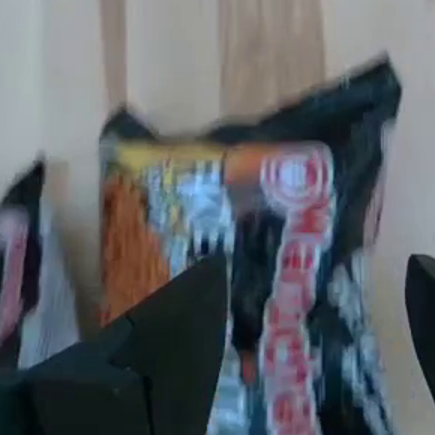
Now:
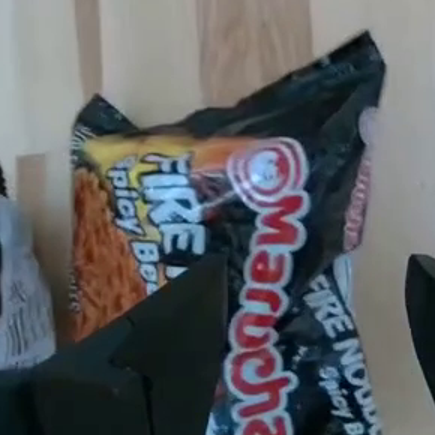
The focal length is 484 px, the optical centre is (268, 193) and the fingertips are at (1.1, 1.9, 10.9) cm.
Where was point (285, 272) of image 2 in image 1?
[313, 267]
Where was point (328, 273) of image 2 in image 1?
[348, 270]
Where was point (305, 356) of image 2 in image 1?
[328, 347]
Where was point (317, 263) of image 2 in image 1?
[340, 260]
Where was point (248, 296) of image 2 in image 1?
[278, 290]
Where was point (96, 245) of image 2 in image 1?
[126, 242]
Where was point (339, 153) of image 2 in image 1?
[360, 163]
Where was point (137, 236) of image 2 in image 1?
[168, 234]
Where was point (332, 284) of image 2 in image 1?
[352, 280]
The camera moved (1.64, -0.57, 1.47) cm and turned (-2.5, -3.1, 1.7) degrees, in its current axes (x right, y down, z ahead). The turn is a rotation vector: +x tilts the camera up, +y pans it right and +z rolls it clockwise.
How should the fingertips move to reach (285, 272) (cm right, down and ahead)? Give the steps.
Match in image 1: (313, 267)
Lens distortion: small
Corrected for the turn = (313, 267) rotated by (2.5, 3.1, -1.7) degrees = (341, 244)
Shift in x = 341 - 285 = 56 px
Pixels from centre = 341 - 268 = 73 px
Depth = (focal length * move right - pixels from centre * move ahead) / shift = (484 * 1.64 - 73 * 1.47) / 56 = (793.76 - 107.31) / 56 = 686.45 / 56 = 12.3 cm
Right of the camera = (x - centre x) * depth / focal length = (285 - 268) * 12.3 / 484 = 0.4 cm
Down from the camera = (y - centre y) * depth / focal length = (272 - 193) * 12.3 / 484 = 2.0 cm
Offset = (right, down, depth) - fingertips = (0.4, 2.0, 12.3) - (1.1, 1.9, 10.9) = (-0.7, 0.1, 1.4) cm
Between the fingers? maybe
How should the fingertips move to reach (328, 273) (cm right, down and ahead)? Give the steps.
Match in image 1: (348, 270)
Lens distortion: small
Corrected for the turn = (348, 270) rotated by (2.5, 3.1, -1.7) degrees = (377, 246)
Shift in x = 377 - 328 = 49 px
Pixels from centre = 377 - 268 = 109 px
Depth = (focal length * move right - pixels from centre * move ahead) / shift = (484 * 1.64 - 109 * 1.47) / 49 = (793.76 - 160.23) / 49 = 633.53 / 49 = 12.9 cm
Right of the camera = (x - centre x) * depth / focal length = (328 - 268) * 12.9 / 484 = 1.6 cm
Down from the camera = (y - centre y) * depth / focal length = (273 - 193) * 12.9 / 484 = 2.1 cm
Offset = (right, down, depth) - fingertips = (1.6, 2.1, 12.9) - (1.1, 1.9, 10.9) = (0.5, 0.2, 2.0) cm
Between the fingers? no
